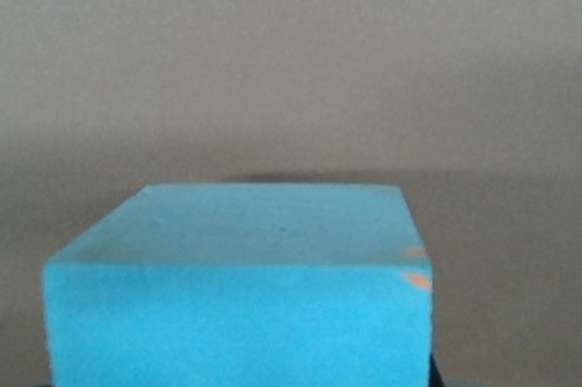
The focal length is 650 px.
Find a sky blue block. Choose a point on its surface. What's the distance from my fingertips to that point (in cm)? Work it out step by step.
Where the fingertips would meet: at (269, 363), depth ~ 16.4 cm
Sky blue block: at (228, 319), depth ~ 9.5 cm
Forward = object depth - fingertip depth = 9.5 - 16.4 = -6.9 cm
Right of the fingertips ~ -0.2 cm
Down from the fingertips ~ -3.3 cm
Total distance = sqrt(forward**2 + right**2 + down**2) = sqrt((-6.9)**2 + (-0.2)**2 + (-3.3)**2) = 7.7 cm
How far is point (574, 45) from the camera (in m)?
0.180
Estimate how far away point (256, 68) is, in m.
0.180
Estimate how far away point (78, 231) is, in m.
0.188
